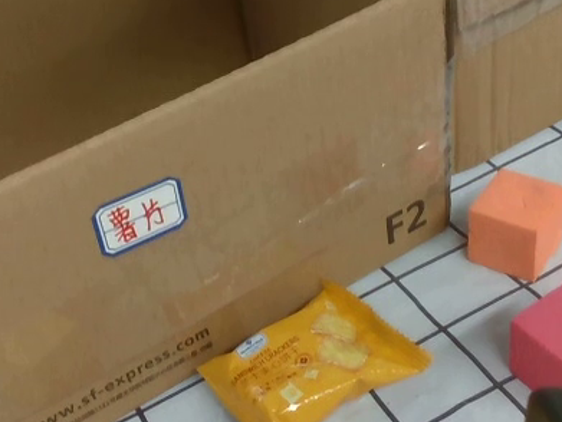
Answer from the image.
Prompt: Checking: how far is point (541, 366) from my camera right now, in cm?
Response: 36.3 cm

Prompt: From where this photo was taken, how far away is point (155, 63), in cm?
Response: 54.0 cm

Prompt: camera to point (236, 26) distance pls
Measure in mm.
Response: 559 mm

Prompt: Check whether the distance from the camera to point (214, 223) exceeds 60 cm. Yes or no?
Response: no

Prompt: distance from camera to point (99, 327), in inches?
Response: 14.0 in

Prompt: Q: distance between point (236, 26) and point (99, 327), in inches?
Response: 10.5 in

